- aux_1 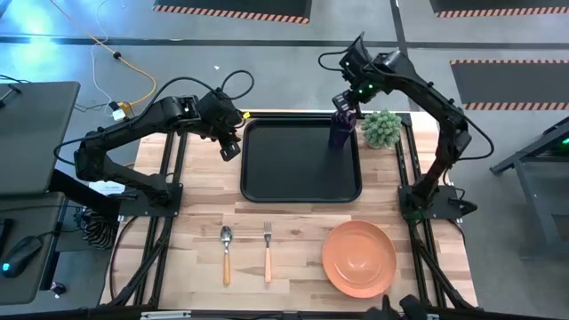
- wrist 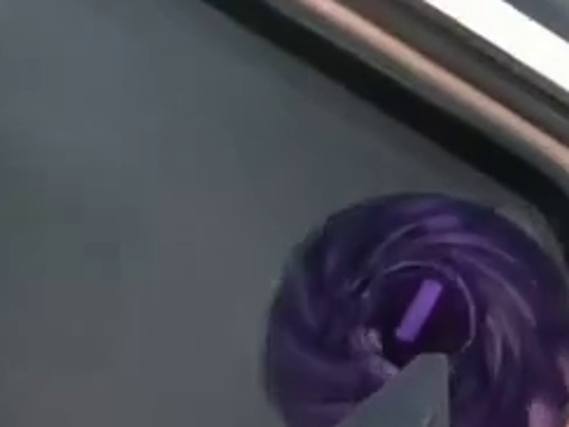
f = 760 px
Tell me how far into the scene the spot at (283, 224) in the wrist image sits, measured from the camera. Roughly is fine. 0.37 meters from the camera.
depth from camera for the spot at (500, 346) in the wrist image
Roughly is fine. The depth is 0.21 meters.
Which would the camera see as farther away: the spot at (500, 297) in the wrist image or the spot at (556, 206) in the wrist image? The spot at (556, 206) in the wrist image is deeper.
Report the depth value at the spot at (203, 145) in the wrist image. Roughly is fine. Roughly 0.38 meters.
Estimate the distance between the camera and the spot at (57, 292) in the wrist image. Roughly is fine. Around 0.39 meters.
